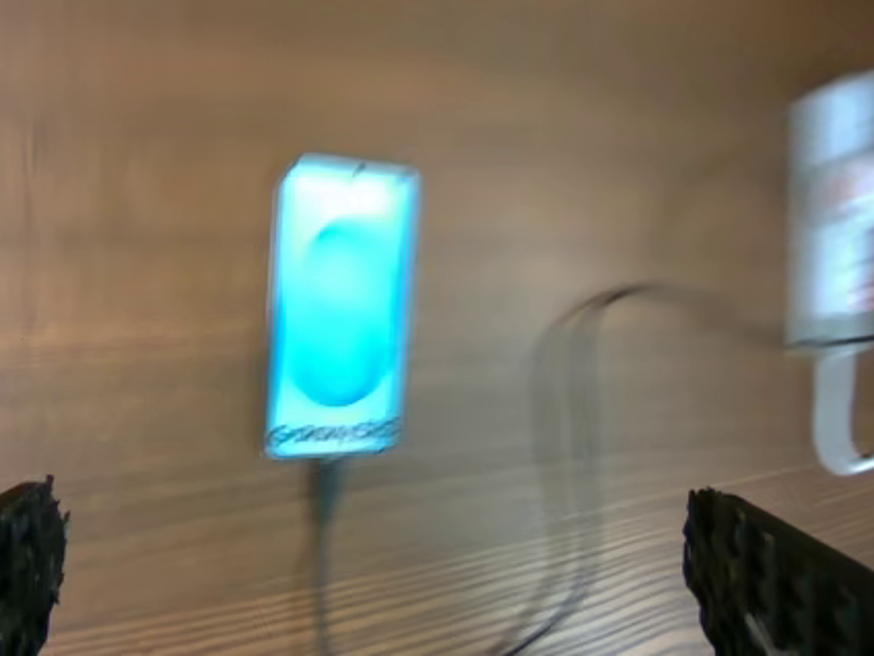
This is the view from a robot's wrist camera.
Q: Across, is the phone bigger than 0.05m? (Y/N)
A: Y
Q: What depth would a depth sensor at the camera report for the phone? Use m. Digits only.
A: 0.335
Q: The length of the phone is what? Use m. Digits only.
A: 0.151
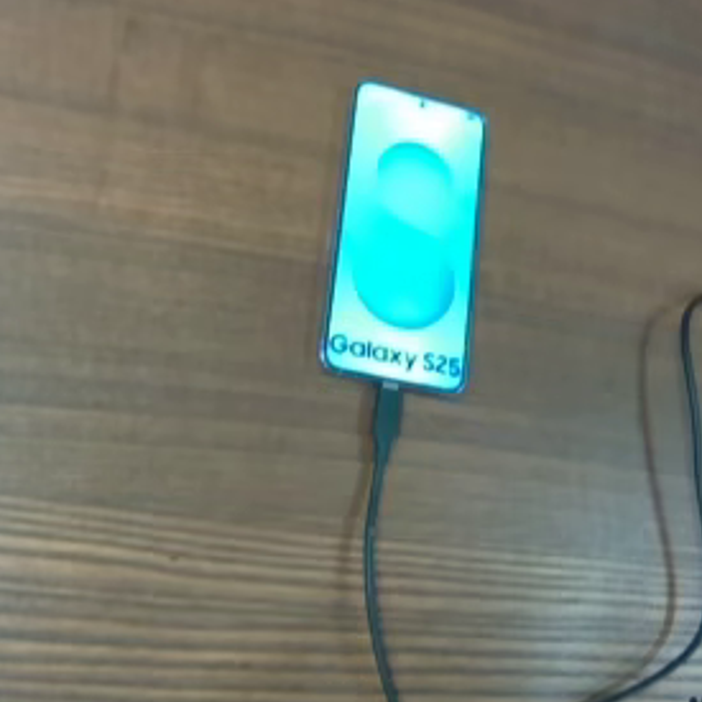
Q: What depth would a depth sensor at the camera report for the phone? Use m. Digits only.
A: 0.392
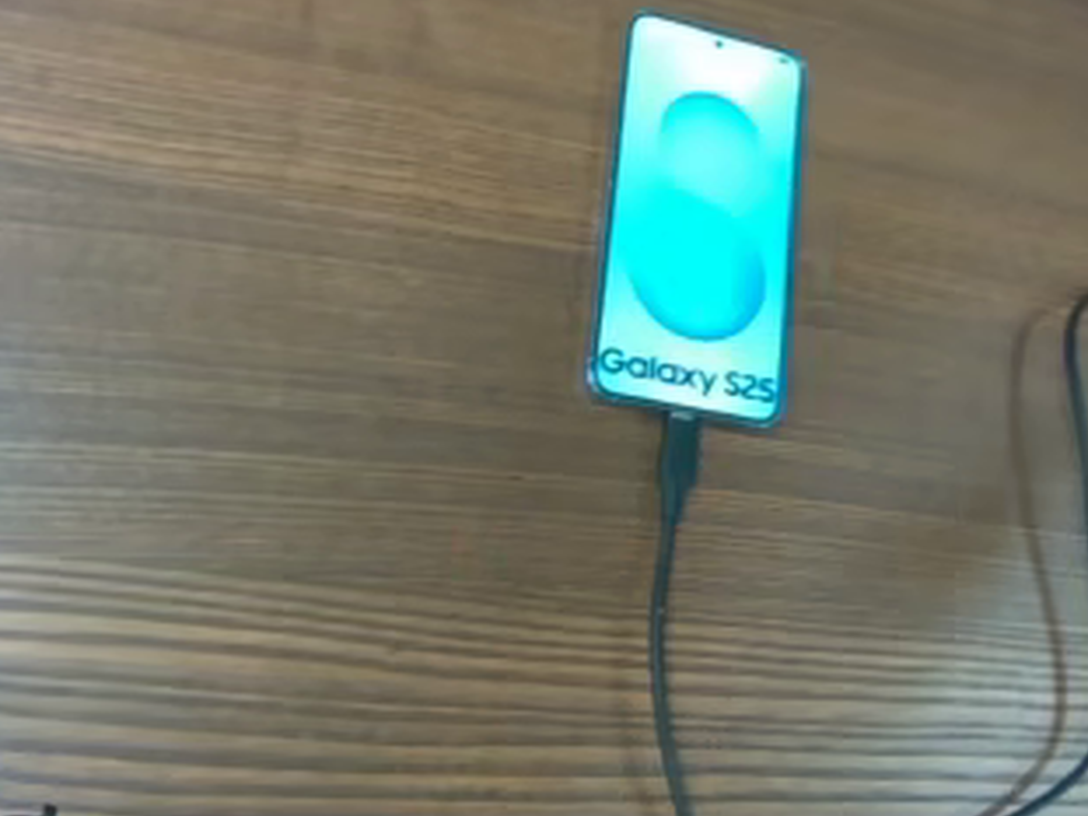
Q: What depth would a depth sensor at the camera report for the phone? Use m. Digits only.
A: 0.400
